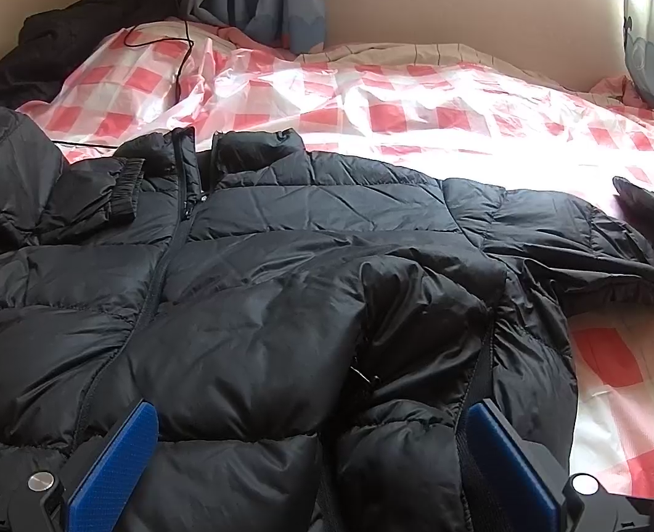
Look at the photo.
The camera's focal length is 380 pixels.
how far is point (274, 166) from point (609, 318) in real life
Measure in millimeters.
=> 420 mm
Estimate the distance between the camera and point (274, 166). Measure in millimeters.
=> 475 mm
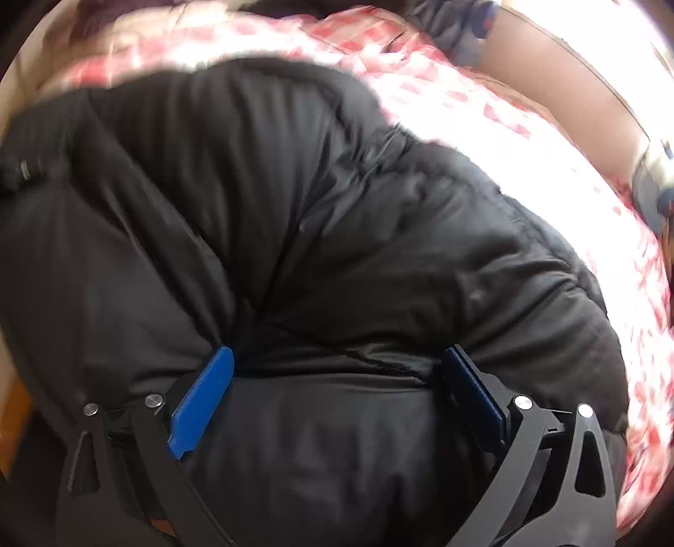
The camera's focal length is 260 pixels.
how far is point (330, 51) from point (491, 407) in real life
Measure in millimeters.
=> 871 mm
Estimate the distance between the camera and point (341, 338). Measure in millimeters.
=> 118 mm
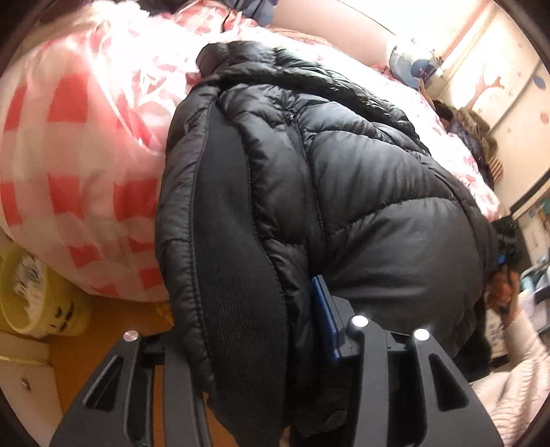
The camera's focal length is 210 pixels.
how far is point (167, 233) from point (252, 130) in real life
Measure in millimeters.
=> 77 mm
Estimate the distance between the camera and point (140, 146). Measure in millimeters.
=> 151 mm
